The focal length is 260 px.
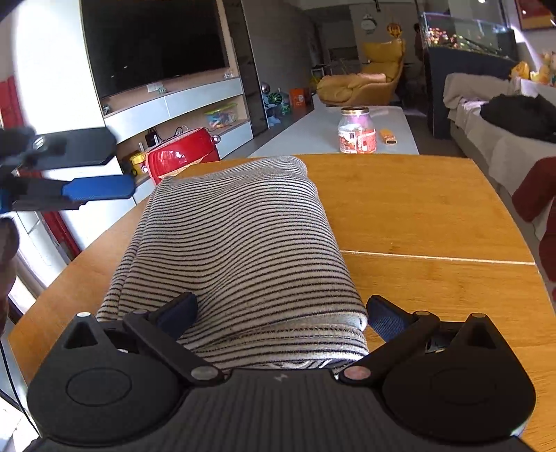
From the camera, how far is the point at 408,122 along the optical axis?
2573mm

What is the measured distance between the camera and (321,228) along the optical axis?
0.497 feet

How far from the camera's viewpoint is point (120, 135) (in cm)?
139.6

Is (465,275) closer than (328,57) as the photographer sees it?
Yes

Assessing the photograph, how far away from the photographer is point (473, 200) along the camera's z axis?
255 mm

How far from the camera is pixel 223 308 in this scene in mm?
120

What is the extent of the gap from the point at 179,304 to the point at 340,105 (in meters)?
2.380

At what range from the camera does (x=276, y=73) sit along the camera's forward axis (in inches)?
138.00

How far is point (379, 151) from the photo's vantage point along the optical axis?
2.424 feet

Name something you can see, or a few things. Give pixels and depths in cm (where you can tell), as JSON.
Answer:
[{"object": "yellow armchair", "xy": [368, 81], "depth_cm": 188.8}, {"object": "television", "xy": [152, 41], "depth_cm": 145.4}, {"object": "glass jar", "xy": [357, 130]}, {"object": "white coffee table", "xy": [312, 136], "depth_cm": 100.9}, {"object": "red case", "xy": [182, 158], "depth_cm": 76.3}, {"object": "bamboo-topped bench", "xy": [434, 216], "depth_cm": 24.6}]

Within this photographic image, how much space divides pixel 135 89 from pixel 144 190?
0.818 m

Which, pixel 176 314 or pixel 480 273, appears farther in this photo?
pixel 480 273

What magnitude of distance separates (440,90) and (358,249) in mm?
2370

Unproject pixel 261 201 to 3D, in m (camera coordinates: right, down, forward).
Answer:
(-0.012, -0.022, 0.167)

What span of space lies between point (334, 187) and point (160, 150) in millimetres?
667

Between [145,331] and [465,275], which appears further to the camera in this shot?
[465,275]

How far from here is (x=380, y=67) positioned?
2.078 m

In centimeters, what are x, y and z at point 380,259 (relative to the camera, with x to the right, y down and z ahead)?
(8.5, 2.0, 21.3)
